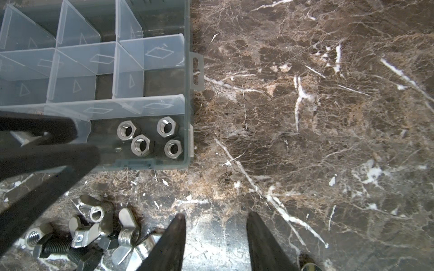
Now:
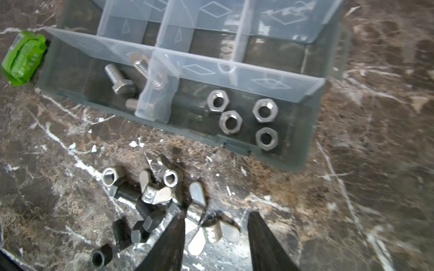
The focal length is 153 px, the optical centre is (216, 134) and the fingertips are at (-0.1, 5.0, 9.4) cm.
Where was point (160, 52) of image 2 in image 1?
[53, 105]
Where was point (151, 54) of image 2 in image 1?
[43, 110]
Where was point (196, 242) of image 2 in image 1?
[132, 263]
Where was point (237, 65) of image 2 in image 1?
[121, 100]
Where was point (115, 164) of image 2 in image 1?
[40, 223]
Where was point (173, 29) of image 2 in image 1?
[68, 81]
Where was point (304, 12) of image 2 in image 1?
[167, 48]
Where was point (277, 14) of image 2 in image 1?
[151, 53]
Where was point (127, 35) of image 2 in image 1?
[24, 97]
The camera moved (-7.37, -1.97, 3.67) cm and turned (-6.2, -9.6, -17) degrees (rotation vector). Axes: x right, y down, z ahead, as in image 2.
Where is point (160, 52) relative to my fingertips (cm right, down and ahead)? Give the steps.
Match in image 1: (53, 105)
Lens distortion: small
Without the rotation = (53, 105) rotated by (6.2, 9.6, 17) degrees = (110, 54)
Parallax in x = 110 - 160 = -50 px
Pixels from centre = 110 - 216 = -106 px
Depth = (focal length * move right - pixels from centre * move ahead) / parallax = (153 * (-7.37) - (-106) * 3.67) / (-50) = (-1127.61 - (-389.02)) / (-50) = -738.59 / (-50) = 14.8 cm
Right of the camera ~ -5.4 cm
Down from the camera ~ -7.5 cm
From the fingertips = (right, down, depth) - fingertips = (-5.4, -7.5, 14.8) - (-0.1, 5.0, 9.4) = (-5.3, -12.5, 5.4) cm
Between the fingers? no
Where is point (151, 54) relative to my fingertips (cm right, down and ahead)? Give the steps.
Match in image 1: (43, 110)
Lens distortion: small
Without the rotation = (43, 110) rotated by (6.2, 9.6, 17) degrees = (102, 57)
Parallax in x = 102 - 151 = -49 px
Pixels from centre = 102 - 216 = -114 px
Depth = (focal length * move right - pixels from centre * move ahead) / parallax = (153 * (-7.37) - (-114) * 3.67) / (-49) = (-1127.61 - (-418.38)) / (-49) = -709.23 / (-49) = 14.5 cm
Right of the camera ~ -6.2 cm
Down from the camera ~ -7.1 cm
From the fingertips = (right, down, depth) - fingertips = (-6.2, -7.1, 14.5) - (-0.1, 5.0, 9.4) = (-6.1, -12.1, 5.1) cm
Between the fingers? no
